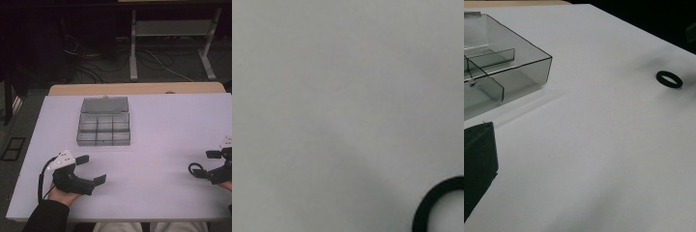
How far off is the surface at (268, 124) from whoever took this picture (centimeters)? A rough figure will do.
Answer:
roughly 21 centimeters
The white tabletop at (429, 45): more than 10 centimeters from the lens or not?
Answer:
yes
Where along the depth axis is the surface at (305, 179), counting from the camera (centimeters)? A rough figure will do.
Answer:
roughly 19 centimeters
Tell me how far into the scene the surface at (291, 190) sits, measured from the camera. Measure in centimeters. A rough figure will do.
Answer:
roughly 19 centimeters
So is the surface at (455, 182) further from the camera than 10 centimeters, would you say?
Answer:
yes
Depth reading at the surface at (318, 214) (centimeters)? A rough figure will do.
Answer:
roughly 18 centimeters
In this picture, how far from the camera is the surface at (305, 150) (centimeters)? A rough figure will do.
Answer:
roughly 20 centimeters
